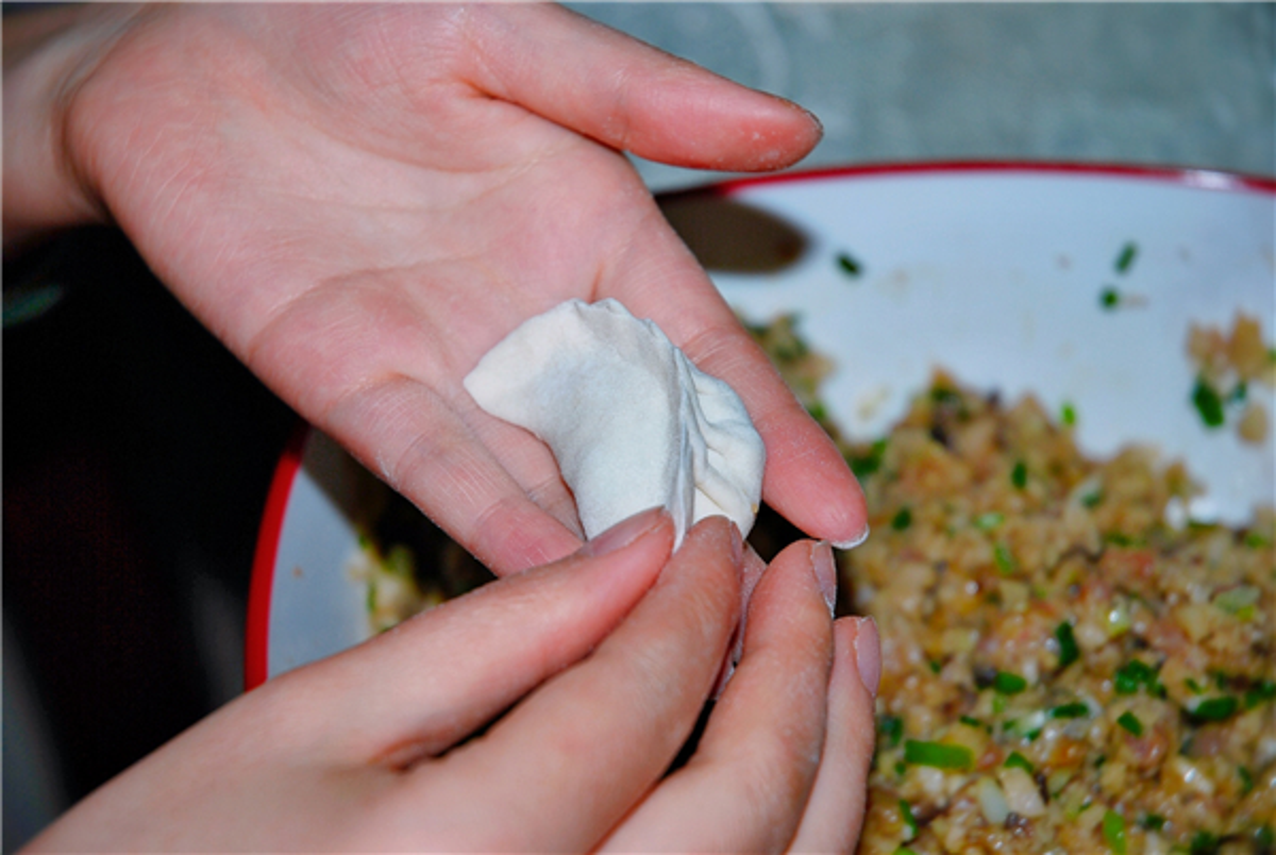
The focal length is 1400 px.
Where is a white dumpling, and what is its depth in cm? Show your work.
Location: (626, 417)
Edges: (502, 341), (758, 500)
Apparent span = √((758 − 502)² + (500 − 341)²) = 301 px
Physical span ≈ 6.0 cm
Distance from the camera = focal length × physical span ÷ apparent span = 1400 × 6.0 ÷ 301 = 27.9 cm
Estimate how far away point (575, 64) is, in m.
0.302
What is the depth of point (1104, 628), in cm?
33.4
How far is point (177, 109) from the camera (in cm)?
32.9
